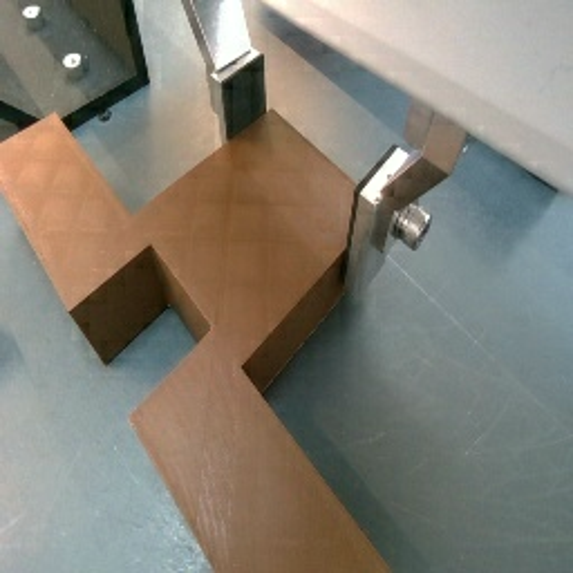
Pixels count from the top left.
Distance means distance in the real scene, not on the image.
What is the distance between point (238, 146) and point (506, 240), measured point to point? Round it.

0.13 m

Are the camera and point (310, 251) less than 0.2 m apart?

yep

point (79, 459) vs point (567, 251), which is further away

Point (567, 251).

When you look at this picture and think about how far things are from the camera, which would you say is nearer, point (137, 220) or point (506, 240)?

That's point (137, 220).

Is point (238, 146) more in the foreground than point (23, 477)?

nope

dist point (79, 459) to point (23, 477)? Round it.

Somewhere around 0.02 m.

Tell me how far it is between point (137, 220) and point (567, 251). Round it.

I'd say 0.20 m.

